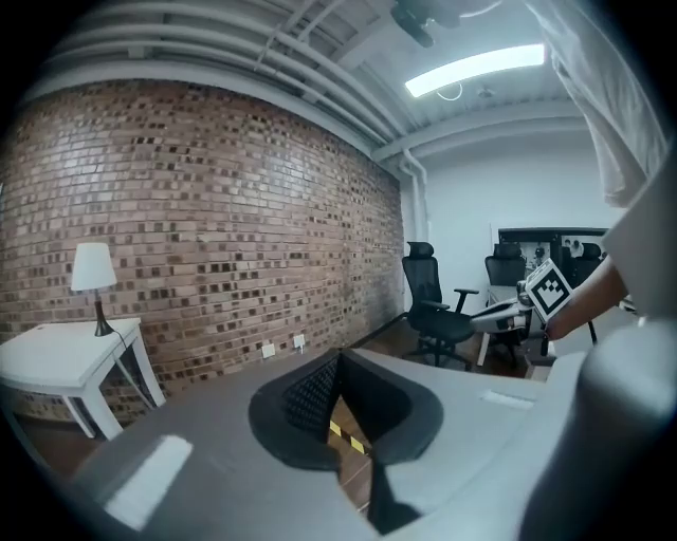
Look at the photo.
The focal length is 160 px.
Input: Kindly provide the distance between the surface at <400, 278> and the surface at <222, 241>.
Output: 233 centimetres
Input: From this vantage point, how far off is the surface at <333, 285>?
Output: 144 centimetres
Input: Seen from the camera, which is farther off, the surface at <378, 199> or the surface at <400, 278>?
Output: the surface at <400, 278>
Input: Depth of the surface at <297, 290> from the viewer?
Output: 119 centimetres
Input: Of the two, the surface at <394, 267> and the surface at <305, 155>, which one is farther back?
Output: the surface at <394, 267>
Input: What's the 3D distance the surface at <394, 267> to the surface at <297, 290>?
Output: 157 centimetres
